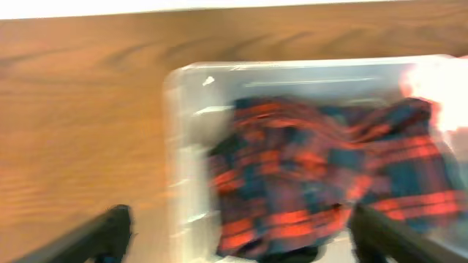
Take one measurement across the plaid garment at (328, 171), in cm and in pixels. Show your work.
Real size ≈ 31.9 cm
Edges: (212, 182), (447, 161)
Size in the image = √((447 − 212)² + (182 − 161)²) = 236 px
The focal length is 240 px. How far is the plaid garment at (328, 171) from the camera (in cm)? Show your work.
Depth = focal length × real size ÷ size in the image = 240 × 31.9 ÷ 236 = 32.4 cm
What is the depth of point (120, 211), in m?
0.09
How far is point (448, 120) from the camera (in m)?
0.43
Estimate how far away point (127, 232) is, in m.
0.10
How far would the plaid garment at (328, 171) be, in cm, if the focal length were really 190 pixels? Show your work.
Depth = focal length × real size ÷ size in the image = 190 × 31.9 ÷ 236 = 25.7 cm
